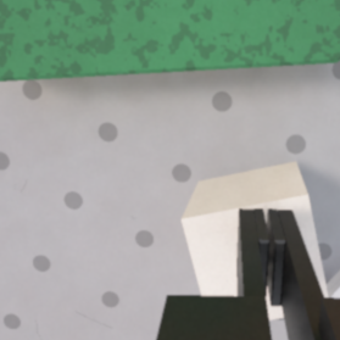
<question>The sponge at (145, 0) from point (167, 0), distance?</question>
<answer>6 millimeters</answer>
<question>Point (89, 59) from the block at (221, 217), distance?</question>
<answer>55 millimeters</answer>
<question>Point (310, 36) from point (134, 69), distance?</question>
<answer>47 millimeters</answer>
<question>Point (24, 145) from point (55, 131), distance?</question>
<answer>12 millimeters</answer>
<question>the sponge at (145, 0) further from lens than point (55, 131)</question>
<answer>No</answer>
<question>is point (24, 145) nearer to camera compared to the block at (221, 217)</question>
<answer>No</answer>
